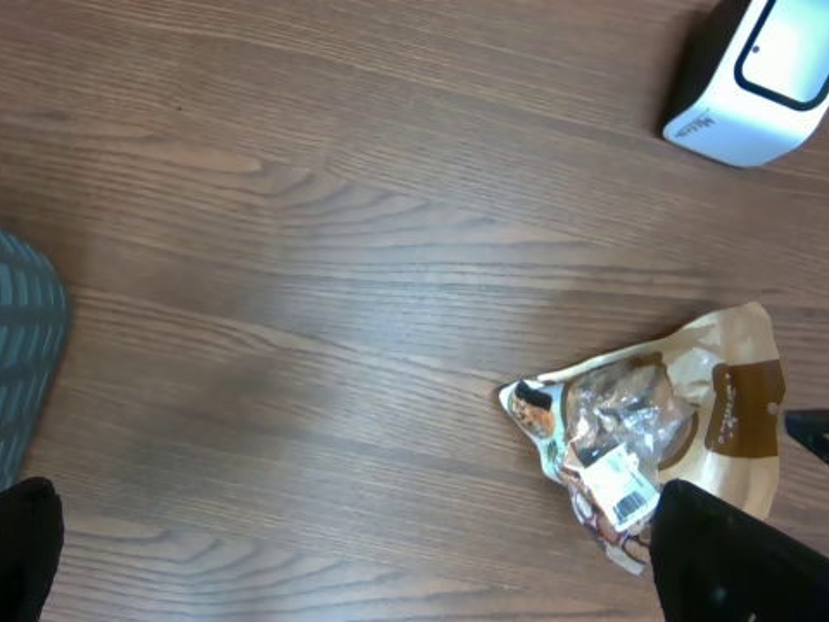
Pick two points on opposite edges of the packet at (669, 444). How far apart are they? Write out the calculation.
Actual size ~ 15.7 cm
Endpoints: (560, 483), (779, 406)
Size in the image = sqrt((779 - 560)**2 + (483 - 406)**2) = 232 px
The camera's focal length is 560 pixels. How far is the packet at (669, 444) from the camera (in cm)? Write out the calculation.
Depth = focal length * actual size / size in the image = 560 * 15.7 / 232 = 37.9 cm
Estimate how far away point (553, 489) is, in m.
0.44
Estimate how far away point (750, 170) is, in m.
0.47
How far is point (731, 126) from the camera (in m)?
0.41
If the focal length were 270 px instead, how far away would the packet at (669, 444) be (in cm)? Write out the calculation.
Depth = focal length * actual size / size in the image = 270 * 15.7 / 232 = 18.3 cm
